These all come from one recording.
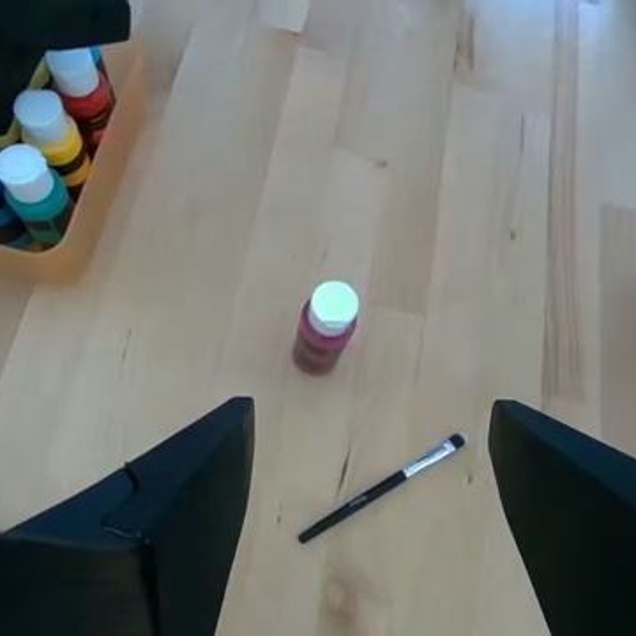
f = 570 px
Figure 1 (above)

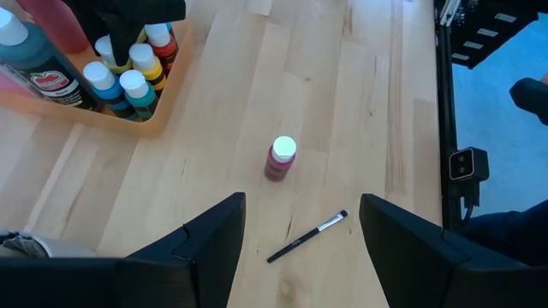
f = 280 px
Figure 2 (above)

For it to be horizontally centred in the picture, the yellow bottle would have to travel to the right.
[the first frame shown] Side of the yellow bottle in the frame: left.
